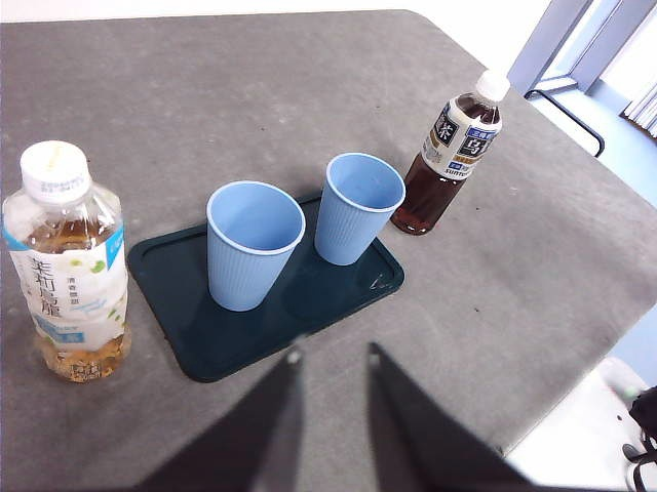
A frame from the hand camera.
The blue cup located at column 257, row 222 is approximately 77 mm in width.
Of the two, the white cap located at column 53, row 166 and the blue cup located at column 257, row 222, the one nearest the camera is the white cap.
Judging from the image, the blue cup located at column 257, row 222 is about 118 mm long.
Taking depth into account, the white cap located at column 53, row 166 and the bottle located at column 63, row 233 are 37 mm apart.
